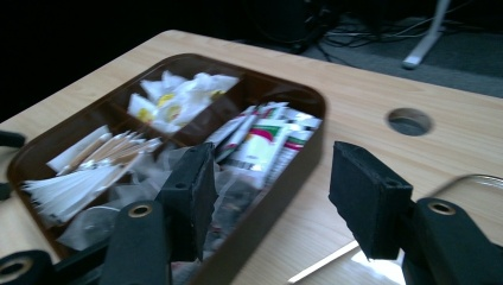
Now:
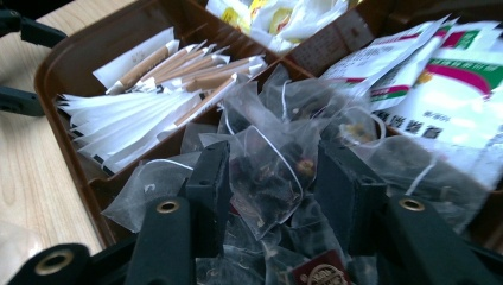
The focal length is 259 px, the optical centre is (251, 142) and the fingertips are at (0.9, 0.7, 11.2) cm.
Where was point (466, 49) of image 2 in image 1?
[269, 118]
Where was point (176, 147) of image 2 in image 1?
[105, 199]
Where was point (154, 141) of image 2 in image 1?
[91, 198]
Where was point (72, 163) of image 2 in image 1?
[35, 220]
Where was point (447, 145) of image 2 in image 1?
[255, 172]
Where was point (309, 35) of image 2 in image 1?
[188, 121]
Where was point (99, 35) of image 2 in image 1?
[52, 137]
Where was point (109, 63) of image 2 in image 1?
[60, 154]
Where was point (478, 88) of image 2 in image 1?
[269, 139]
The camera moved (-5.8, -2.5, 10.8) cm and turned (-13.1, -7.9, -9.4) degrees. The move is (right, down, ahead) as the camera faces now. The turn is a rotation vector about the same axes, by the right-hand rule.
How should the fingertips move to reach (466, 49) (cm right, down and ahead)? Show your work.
In image 1: (269, 118)
Lens distortion: small
Corrected for the turn = (269, 118) rotated by (13.1, 7.9, 9.4) degrees = (316, 62)
Disparity in x = 316 − 466 = -150 px
Pixels from centre = 316 − 251 = 65 px
Depth = (focal length × move right − pixels from centre × move ahead) ÷ disparity = (259 × (-5.8) − 65 × 10.8) ÷ (-150) = (-1502.2 − 702) ÷ (-150) = -2204.2 ÷ (-150) = 14.7 cm
Right of the camera ≈ 12.4 cm
Down from the camera ≈ -5.3 cm
From the fingertips = (right, down, depth) − fingertips = (12.4, -5.3, 14.7) − (0.9, 0.7, 11.2) = (11.5, -6.0, 3.5) cm
Would closing now pinch that exact spot? no
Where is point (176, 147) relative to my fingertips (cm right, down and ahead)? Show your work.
In image 1: (105, 199)
Lens distortion: small
Corrected for the turn = (105, 199) rotated by (13.1, 7.9, 9.4) degrees = (148, 118)
Disparity in y = 118 − 147 = -29 px
Pixels from centre = 118 − 142 = -24 px
Depth = (focal length × move down − pixels from centre × move ahead) ÷ disparity = (259 × (-2.5) − (-24) × 10.8) ÷ (-29) = (-647.5 − (-259.2)) ÷ (-29) = -388.3 ÷ (-29) = 13.4 cm
Right of the camera = (x − centre x) × depth ÷ focal length = (176 − 251) × 13.4 ÷ 259 = -3.9 cm
Down from the camera = (y − centre y) × depth ÷ focal length = (147 − 142) × 13.4 ÷ 259 = 0.3 cm
From the fingertips = (right, down, depth) − fingertips = (-3.9, 0.3, 13.4) − (0.9, 0.7, 11.2) = (-4.8, -0.4, 2.2) cm
Would closing now pinch that exact spot? no
